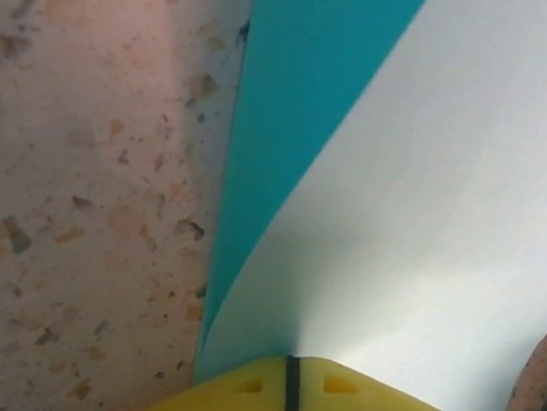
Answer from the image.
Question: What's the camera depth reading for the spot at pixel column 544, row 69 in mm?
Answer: 94

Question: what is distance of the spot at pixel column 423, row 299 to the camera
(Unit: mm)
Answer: 104

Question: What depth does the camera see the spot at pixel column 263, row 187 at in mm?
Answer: 76

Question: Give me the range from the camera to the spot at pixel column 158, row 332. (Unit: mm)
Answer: 78

